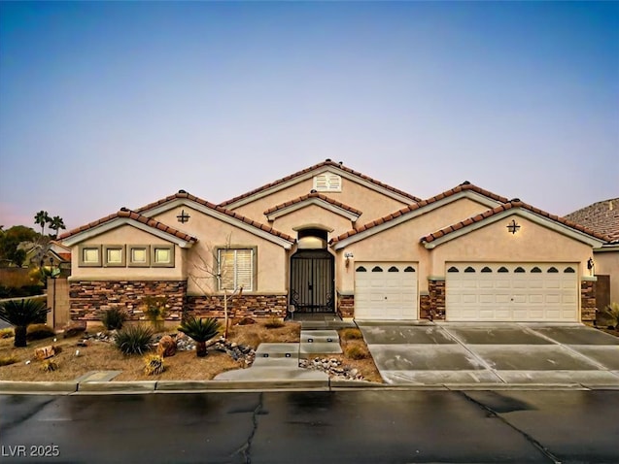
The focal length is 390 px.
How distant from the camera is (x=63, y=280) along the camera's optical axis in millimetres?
14082

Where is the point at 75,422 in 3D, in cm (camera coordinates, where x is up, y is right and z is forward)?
(-339, -416, 689)

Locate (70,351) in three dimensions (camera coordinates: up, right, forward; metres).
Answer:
(-3.41, -6.79, 11.03)

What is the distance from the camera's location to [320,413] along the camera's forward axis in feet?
23.9

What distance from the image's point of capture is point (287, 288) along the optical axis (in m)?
15.9

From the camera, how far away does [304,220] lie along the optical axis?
18.2 meters

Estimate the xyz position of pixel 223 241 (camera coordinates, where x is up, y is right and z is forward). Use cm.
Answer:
(-36, -342, 1538)

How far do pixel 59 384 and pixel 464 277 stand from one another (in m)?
13.1

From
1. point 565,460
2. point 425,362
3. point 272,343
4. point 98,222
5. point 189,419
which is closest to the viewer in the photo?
point 565,460

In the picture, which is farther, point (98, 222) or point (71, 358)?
point (98, 222)

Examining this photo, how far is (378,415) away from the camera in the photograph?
23.4ft

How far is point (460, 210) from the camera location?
1670 centimetres

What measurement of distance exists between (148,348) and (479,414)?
857cm

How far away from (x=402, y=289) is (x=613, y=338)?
681 cm

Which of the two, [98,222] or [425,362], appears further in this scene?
[98,222]

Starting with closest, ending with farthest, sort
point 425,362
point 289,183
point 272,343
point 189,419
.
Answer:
point 189,419, point 425,362, point 272,343, point 289,183

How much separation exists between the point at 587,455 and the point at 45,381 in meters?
10.6

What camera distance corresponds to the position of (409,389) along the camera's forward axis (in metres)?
8.53

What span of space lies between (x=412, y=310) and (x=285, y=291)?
4.99 metres

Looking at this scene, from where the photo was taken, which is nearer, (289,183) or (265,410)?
(265,410)

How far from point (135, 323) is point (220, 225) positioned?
4687 mm

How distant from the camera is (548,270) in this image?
47.8 feet

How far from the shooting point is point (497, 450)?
589 centimetres
